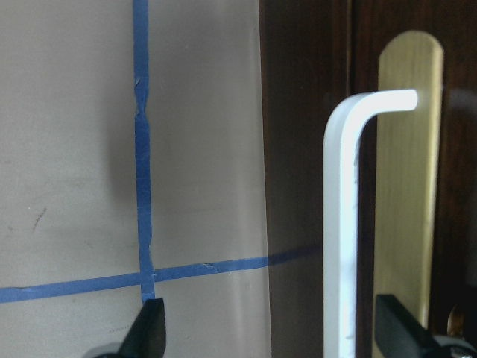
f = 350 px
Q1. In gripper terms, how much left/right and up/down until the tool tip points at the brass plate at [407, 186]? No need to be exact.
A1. right 5 centimetres / up 6 centimetres

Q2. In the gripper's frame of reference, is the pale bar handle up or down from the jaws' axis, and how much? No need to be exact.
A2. up 5 centimetres

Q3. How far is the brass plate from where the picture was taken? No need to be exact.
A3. 13 centimetres

